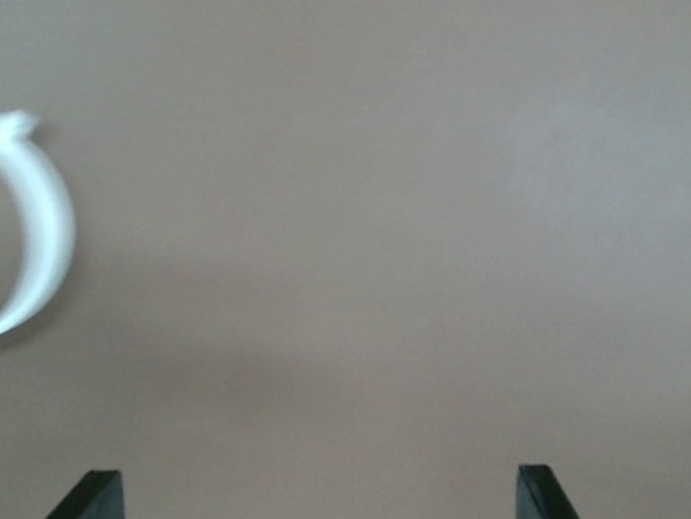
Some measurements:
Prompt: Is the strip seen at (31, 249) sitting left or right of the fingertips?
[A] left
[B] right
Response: A

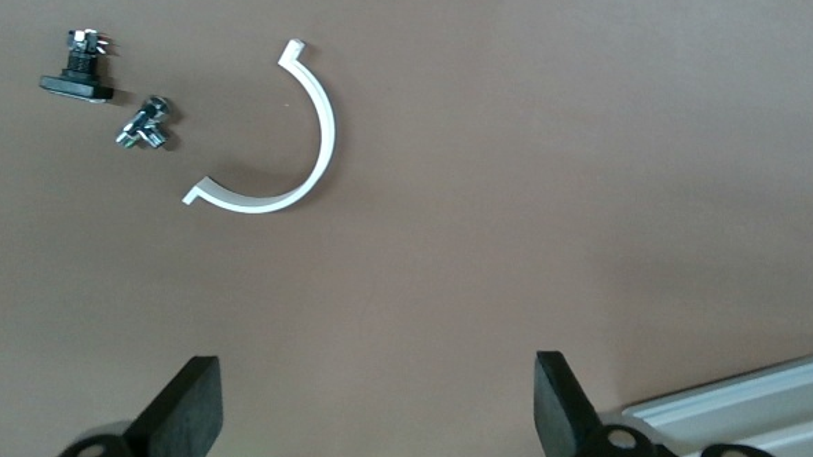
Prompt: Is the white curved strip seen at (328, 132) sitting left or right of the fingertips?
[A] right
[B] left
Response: B

